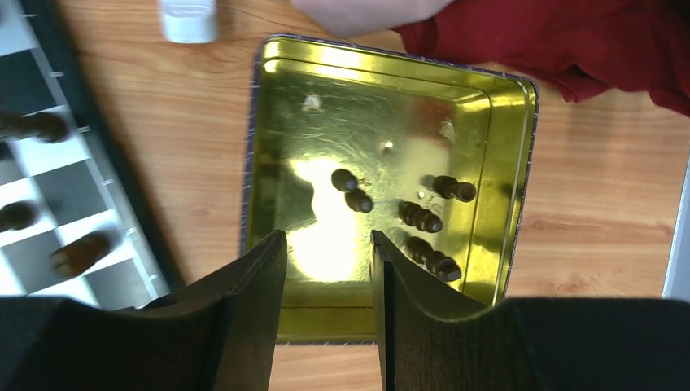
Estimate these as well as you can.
> Is it the case that pixel (478, 141) is closer to the camera than pixel (618, 274)? True or false?
True.
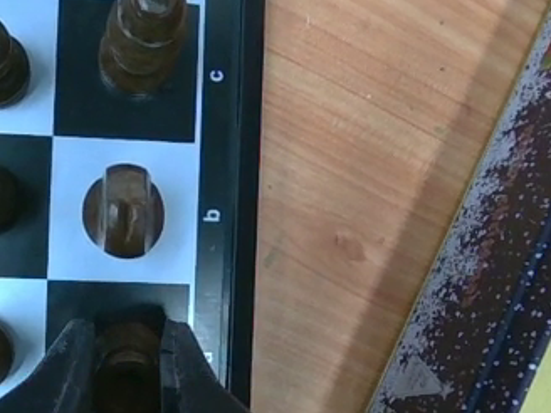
> Is it the case that pixel (128, 308) is closer to the camera than pixel (368, 370)? True or false?
True.
